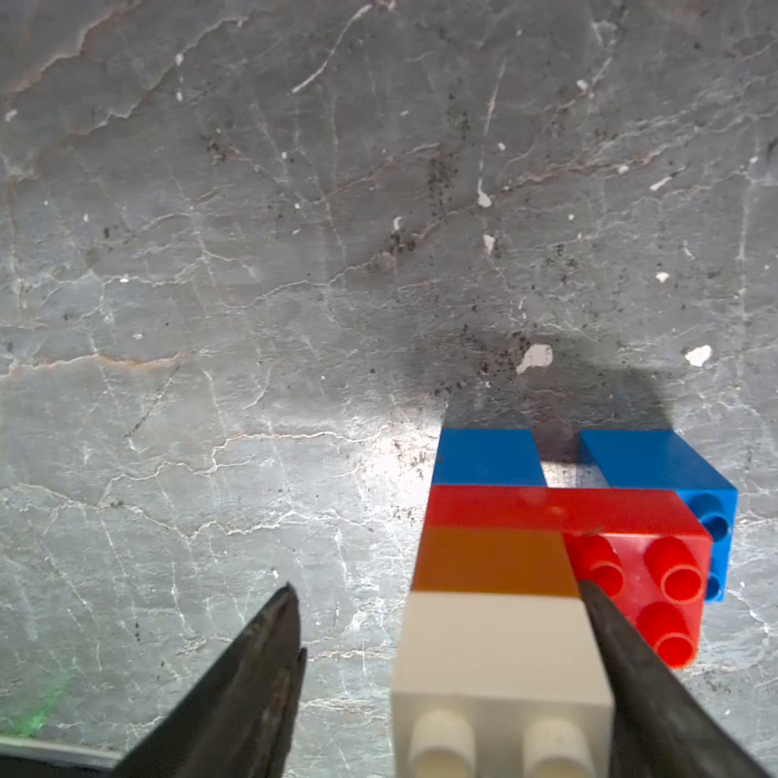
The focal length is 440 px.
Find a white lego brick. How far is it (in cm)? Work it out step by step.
Location: (497, 657)
Endpoints: (393, 684), (608, 684)
Span in pixels = 608 - 393 = 215 px
Physical span ~ 2.9 cm
Distance from the camera = focal length * physical span / span in pixels = 440 * 2.9 / 215 = 5.9 cm
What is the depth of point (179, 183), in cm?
14.3
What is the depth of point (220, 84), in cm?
13.5
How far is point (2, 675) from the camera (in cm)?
20.2
